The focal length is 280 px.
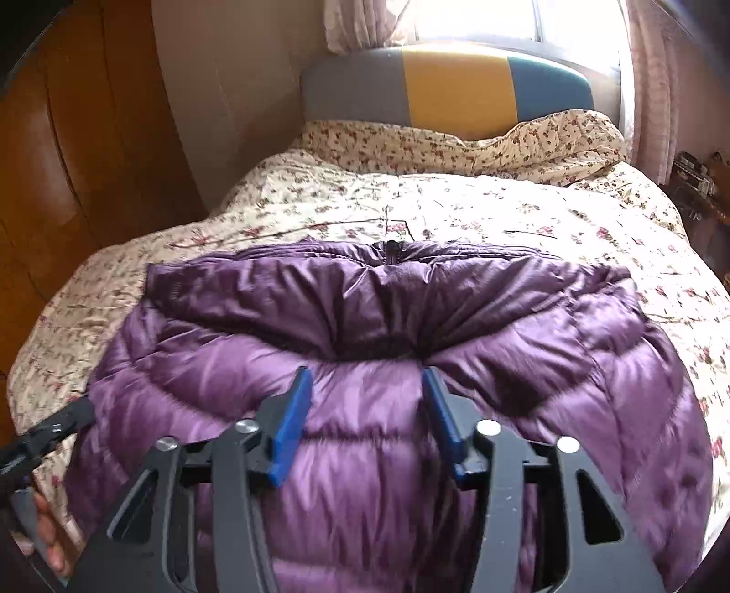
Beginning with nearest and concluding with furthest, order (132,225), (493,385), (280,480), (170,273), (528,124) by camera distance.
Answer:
1. (280,480)
2. (493,385)
3. (170,273)
4. (528,124)
5. (132,225)

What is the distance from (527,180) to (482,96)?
32.2 cm

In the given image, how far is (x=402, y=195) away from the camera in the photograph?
50.8cm

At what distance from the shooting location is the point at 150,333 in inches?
6.94

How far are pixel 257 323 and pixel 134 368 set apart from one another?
0.105 meters

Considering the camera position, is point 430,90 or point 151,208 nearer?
point 430,90

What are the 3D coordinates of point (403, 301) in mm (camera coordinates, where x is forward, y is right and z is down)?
(163, 23, -3)

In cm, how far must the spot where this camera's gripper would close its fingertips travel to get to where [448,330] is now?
5.7

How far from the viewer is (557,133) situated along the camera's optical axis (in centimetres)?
65.4

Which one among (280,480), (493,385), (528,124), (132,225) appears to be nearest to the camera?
(280,480)

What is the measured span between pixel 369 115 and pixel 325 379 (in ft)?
3.041

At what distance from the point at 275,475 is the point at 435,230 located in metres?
0.317

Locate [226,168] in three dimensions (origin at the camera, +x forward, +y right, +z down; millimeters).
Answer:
(1313, -779, -782)

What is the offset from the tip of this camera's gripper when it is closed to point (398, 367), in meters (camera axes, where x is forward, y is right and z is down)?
(0.016, 0.017, -0.004)

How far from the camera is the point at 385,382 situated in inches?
5.36

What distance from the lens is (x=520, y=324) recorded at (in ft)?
0.452

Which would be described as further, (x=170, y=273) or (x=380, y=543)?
(x=170, y=273)

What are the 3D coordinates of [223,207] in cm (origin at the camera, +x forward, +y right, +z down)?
(72.6, -41.8, -29.5)

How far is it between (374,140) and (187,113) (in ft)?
3.938

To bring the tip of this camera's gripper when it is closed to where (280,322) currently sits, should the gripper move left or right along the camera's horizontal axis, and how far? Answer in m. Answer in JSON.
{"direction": "left", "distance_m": 0.051}

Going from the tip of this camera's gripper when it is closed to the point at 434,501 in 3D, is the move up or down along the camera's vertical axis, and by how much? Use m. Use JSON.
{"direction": "down", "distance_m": 0.040}

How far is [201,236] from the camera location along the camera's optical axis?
0.394 m

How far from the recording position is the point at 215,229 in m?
0.403

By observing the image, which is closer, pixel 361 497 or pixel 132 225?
pixel 361 497

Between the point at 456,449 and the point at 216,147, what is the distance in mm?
1701

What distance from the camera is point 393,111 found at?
75.6cm

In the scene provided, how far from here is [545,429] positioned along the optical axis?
0.308 feet
